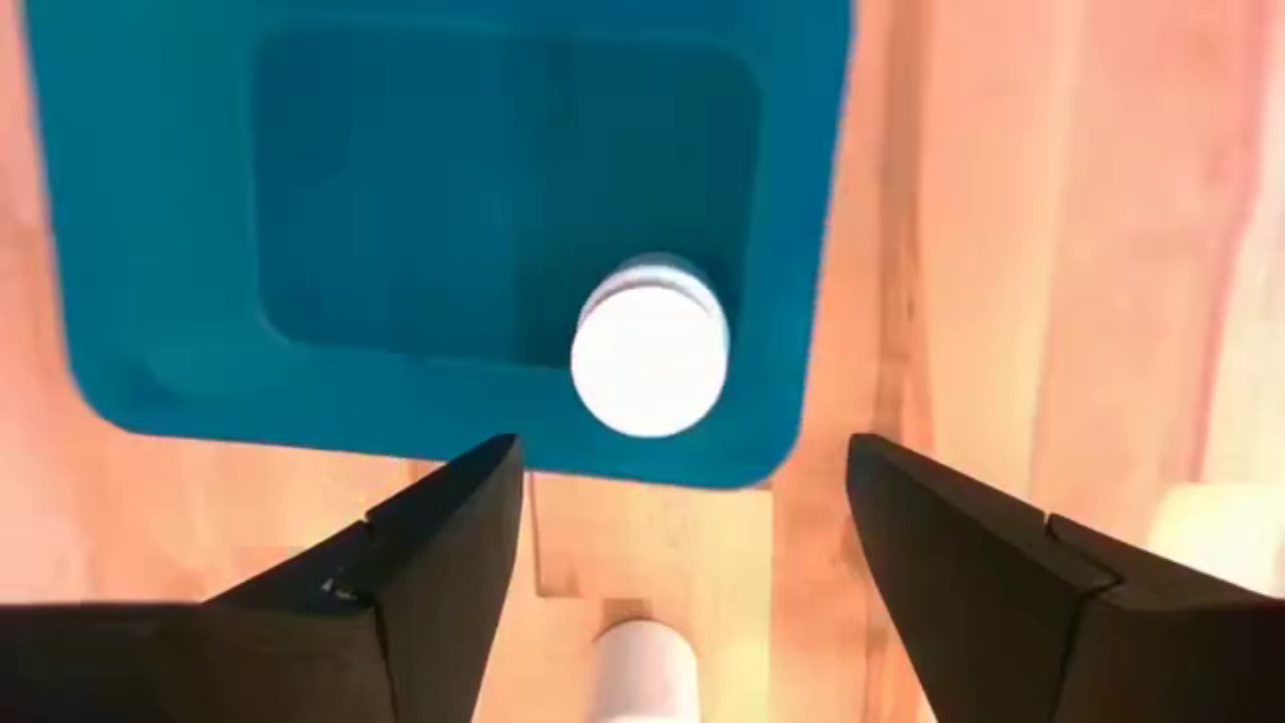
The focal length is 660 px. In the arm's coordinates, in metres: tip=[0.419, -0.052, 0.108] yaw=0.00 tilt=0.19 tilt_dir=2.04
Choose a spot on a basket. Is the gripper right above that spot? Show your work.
Basket: at (400, 221)
Where the gripper would land: (699, 404)
Gap right in the image ≈ -0.100 m
Gap up in the image ≈ 0.043 m
Image right, in the arm's axes = (cos(yaw), sin(yaw)) = (cos(0.00), sin(0.00)) = (1.000, 0.000)
Image up, in the arm's axes = (-sin(yaw), cos(yaw)) = (0.000, 1.000)
Move = gap right × image right + gap up × image up = -0.100 × (1.000, 0.000) + 0.043 × (0.000, 1.000) = (-0.100, 0.043) m
New position = tip + move = (0.419, -0.052) + (-0.100, 0.043) = (0.319, -0.009) m
Distance to move = √((-0.100)² + 0.043²) = 0.109 m
Lined up (within 0.02 m)? 0.109 ≥ 0.02, so no
